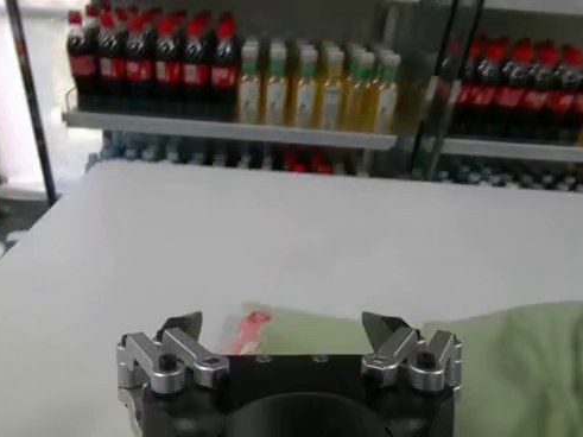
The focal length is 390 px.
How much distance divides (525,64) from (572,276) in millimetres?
802

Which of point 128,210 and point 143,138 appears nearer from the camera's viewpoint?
point 128,210

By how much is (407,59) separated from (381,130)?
18.2cm

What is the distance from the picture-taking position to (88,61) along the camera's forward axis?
3.062 feet

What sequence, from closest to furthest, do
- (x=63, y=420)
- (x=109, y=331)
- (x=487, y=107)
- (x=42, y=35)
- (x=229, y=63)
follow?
(x=63, y=420), (x=109, y=331), (x=229, y=63), (x=487, y=107), (x=42, y=35)

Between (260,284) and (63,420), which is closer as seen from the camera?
(63,420)

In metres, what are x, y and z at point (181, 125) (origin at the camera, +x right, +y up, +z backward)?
(-0.291, 0.243, -1.009)

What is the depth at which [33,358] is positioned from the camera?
0.27 meters

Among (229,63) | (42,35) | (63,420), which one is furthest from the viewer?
(42,35)

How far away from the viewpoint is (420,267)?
0.44 meters

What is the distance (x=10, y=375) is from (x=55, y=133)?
5.122 feet

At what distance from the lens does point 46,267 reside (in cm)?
36.1

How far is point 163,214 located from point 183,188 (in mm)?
73

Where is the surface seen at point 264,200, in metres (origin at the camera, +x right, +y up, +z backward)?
(-0.038, 0.025, -0.529)

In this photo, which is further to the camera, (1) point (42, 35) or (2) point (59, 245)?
(1) point (42, 35)

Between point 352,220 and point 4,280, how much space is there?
387 mm

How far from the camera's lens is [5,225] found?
1.69 m

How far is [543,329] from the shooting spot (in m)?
0.36

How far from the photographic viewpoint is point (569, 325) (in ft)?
1.20

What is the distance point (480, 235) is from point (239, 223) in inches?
11.99

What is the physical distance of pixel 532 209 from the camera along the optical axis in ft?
1.95

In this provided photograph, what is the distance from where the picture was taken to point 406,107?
1.04 meters

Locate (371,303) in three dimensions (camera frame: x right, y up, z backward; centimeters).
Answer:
(7.4, -8.1, -37.7)
